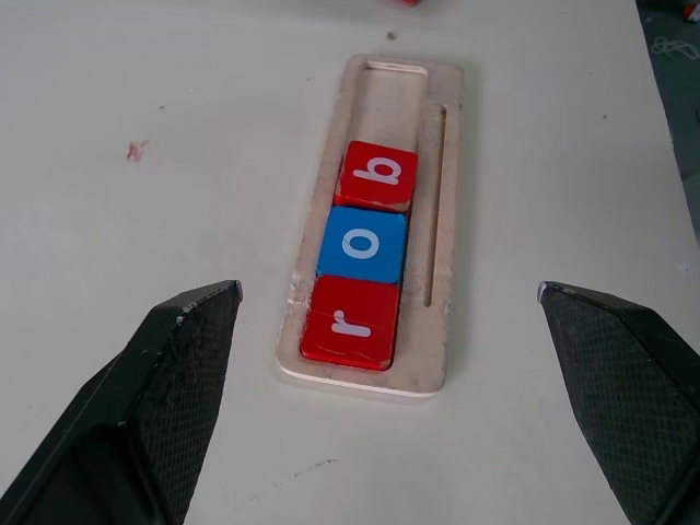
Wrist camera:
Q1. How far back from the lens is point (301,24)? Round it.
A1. 24 cm

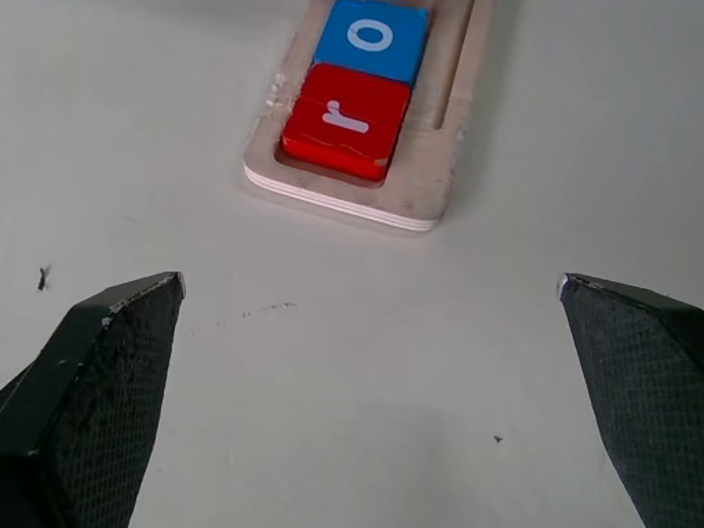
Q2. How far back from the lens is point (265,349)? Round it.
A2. 14 cm

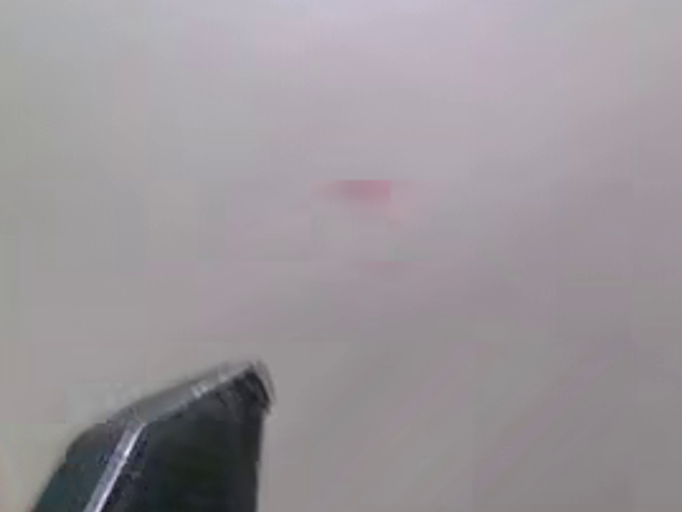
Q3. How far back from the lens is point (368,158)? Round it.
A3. 20 cm

